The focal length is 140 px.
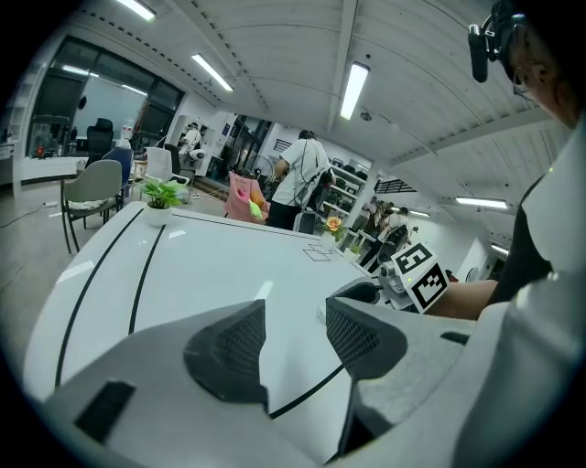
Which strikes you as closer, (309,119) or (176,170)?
(176,170)

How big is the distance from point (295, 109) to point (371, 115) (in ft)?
6.204

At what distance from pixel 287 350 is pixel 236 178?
233.6cm

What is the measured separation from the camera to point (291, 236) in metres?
0.567

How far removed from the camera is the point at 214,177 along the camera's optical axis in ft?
15.368

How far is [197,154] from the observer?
274.7 cm

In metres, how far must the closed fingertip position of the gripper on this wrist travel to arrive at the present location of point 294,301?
0.150

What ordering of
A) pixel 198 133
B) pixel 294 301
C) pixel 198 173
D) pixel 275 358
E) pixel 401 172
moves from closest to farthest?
pixel 275 358 → pixel 294 301 → pixel 198 133 → pixel 401 172 → pixel 198 173

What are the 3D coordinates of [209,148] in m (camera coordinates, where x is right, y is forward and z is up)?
(-2.809, 3.751, 2.778)

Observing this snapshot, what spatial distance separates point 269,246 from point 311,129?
13.341 ft

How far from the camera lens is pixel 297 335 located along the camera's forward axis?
6.77 inches

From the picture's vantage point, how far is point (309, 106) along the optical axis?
2489mm

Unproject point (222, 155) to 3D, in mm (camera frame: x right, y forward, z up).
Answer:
(-2962, 4896, 3148)

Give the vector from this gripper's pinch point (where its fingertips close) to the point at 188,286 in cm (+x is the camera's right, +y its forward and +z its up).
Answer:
(-16.2, 5.5, -2.6)

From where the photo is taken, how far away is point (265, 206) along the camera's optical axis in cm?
223.6

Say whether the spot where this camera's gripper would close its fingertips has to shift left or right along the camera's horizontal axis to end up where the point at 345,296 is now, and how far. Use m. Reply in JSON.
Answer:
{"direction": "right", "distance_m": 0.094}

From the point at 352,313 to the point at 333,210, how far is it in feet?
12.071

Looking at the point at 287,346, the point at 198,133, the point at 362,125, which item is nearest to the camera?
the point at 287,346

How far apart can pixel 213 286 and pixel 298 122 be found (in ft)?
14.371

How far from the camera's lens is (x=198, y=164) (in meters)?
3.603

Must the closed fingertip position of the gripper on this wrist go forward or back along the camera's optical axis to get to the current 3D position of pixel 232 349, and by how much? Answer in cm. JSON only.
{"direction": "back", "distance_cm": 5.2}

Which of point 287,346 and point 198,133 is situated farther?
point 198,133

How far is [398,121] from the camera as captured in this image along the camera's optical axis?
65.24 inches

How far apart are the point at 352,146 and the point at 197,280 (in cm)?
422.6

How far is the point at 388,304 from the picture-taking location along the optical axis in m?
0.170

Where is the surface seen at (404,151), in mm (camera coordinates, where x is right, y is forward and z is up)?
(2476, 2370, 1832)

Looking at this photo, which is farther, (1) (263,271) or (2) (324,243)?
(2) (324,243)
